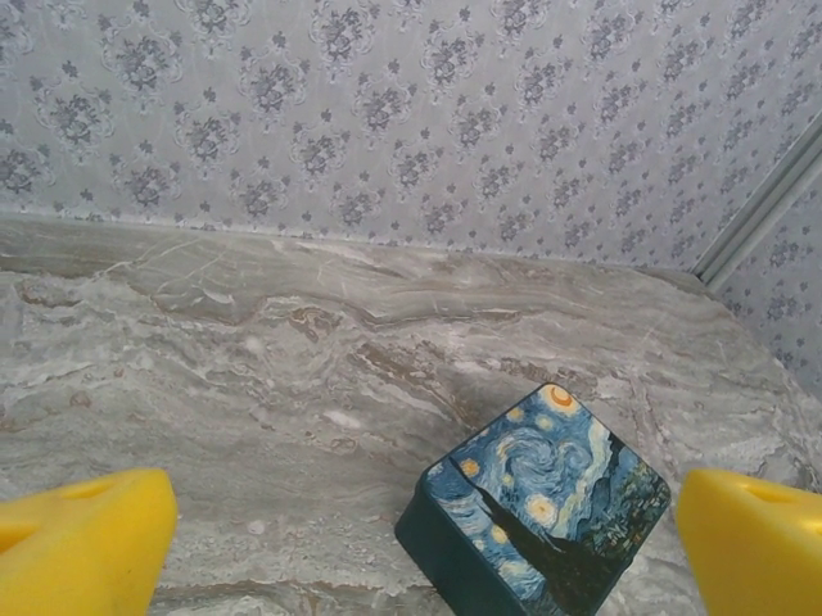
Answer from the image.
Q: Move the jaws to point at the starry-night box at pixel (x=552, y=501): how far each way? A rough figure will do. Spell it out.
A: right ninety-five millimetres and down two hundred one millimetres
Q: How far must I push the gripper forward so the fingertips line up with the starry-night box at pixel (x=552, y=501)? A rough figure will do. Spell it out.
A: one hundred eighty-six millimetres
